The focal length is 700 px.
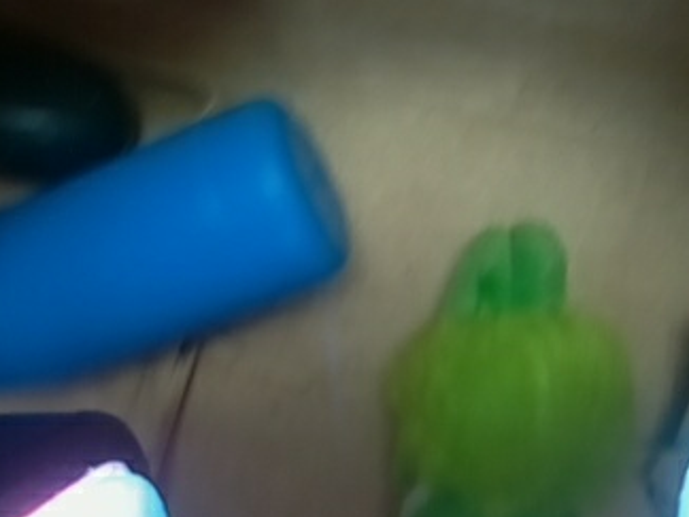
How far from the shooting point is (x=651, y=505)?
0.485 feet

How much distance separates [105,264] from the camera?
0.115 m

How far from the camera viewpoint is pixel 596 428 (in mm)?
129

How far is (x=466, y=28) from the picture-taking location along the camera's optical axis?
0.456 ft

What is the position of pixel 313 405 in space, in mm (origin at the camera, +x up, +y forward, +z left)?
(-31, 150, 7)

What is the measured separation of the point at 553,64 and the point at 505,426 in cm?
7.2

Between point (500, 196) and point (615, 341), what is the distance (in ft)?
0.123

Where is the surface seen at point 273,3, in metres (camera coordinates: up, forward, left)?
(0.052, 0.141, 0.015)

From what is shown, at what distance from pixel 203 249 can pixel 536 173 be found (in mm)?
71

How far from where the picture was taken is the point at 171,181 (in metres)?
0.113

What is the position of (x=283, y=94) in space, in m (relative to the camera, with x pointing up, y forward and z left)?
(0.034, 0.145, 0.013)

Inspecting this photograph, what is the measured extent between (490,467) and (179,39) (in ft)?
0.340

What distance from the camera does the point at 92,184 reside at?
119 mm

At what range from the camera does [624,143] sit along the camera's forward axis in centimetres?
14.1

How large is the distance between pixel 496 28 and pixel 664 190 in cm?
4.9

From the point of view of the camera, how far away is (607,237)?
0.144 metres

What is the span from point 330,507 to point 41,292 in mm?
74

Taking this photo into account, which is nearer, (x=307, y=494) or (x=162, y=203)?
(x=162, y=203)

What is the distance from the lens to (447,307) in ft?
0.467

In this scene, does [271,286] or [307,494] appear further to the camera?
[307,494]
